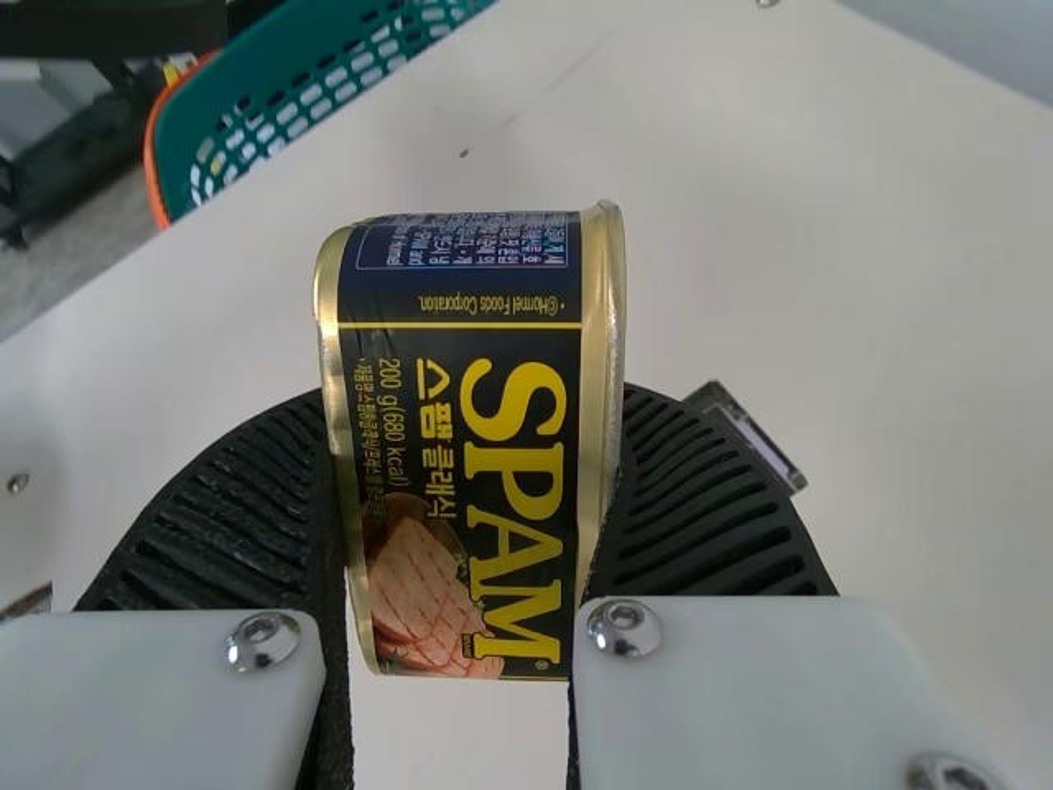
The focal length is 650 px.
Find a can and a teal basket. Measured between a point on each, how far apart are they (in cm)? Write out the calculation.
Can: at (473, 328), depth ≈ 9.3 cm
Teal basket: at (313, 53), depth ≈ 66.4 cm
Offset in the image plane ≈ 40.5 cm
Depth offset = 66.4 − 9.3 = 57.1 cm
Distance = √(offset in the image plane² + depth offset²) = √(40.5² + 57.1²) = 70.0 cm
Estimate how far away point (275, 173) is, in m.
0.50
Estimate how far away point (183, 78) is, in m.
0.63
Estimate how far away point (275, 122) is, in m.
0.68
